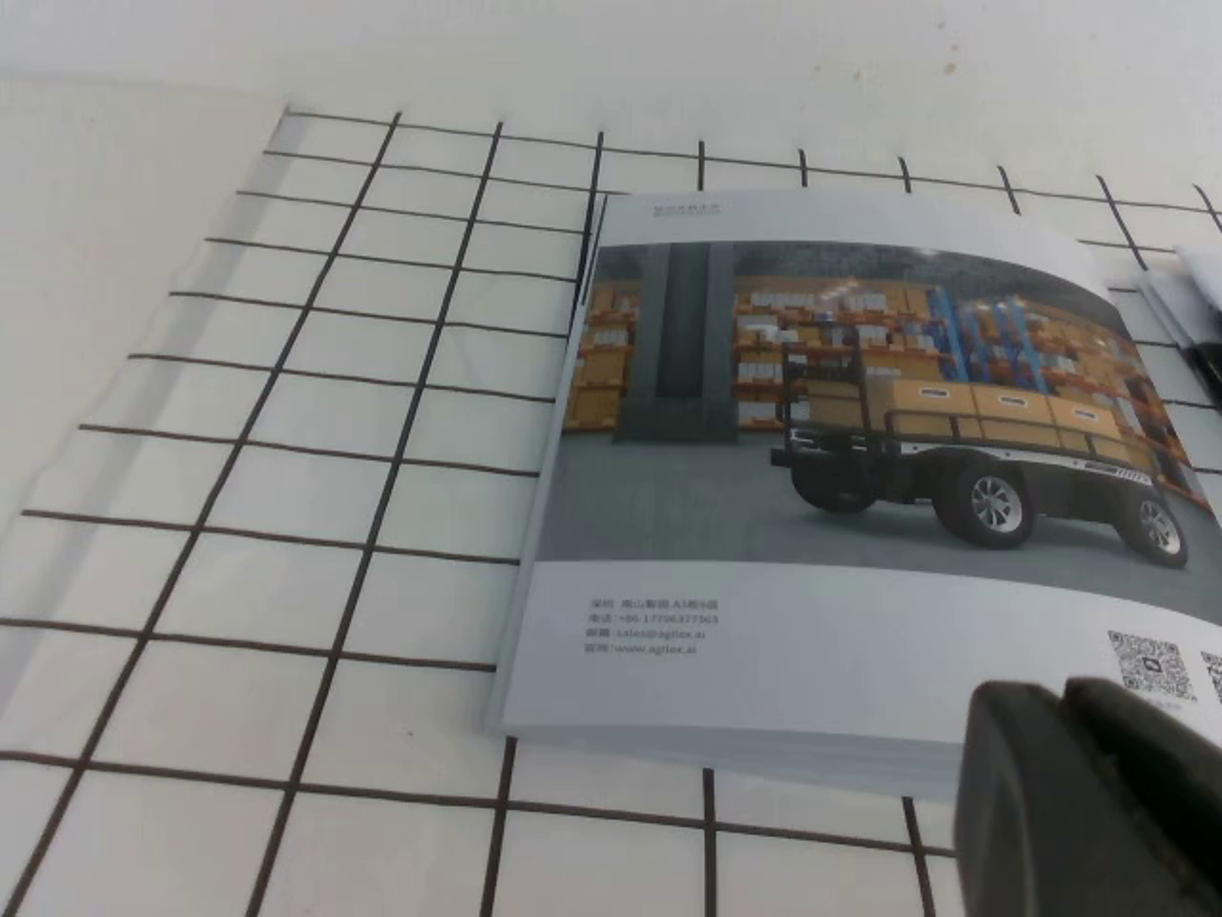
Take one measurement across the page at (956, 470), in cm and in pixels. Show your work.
Real size ≈ 19.4 cm
Edges: (551, 462), (1194, 476)
Size in pixels = √((1194 − 551)² + (476 − 462)²) = 643 px
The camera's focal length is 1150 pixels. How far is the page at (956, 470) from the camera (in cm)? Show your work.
Depth = focal length × real size / size in pixels = 1150 × 19.4 / 643 = 34.7 cm
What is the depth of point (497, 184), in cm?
49.7
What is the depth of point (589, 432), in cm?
36.2
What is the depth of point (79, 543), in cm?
32.1
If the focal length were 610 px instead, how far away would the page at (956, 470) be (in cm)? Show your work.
Depth = focal length × real size / size in pixels = 610 × 19.4 / 643 = 18.4 cm
